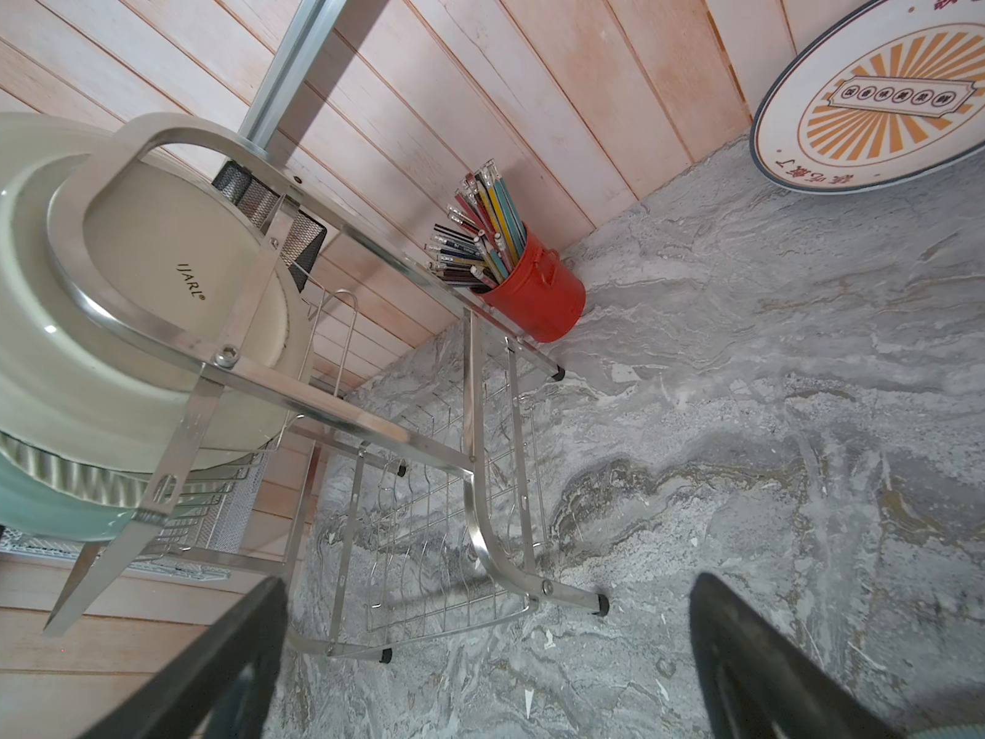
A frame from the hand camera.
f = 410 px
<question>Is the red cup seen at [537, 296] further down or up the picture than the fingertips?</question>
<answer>up</answer>
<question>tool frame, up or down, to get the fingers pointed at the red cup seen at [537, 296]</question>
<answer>down</answer>
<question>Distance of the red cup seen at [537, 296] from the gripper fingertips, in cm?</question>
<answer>39.8 cm</answer>
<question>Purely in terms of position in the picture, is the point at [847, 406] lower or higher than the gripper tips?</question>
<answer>higher</answer>
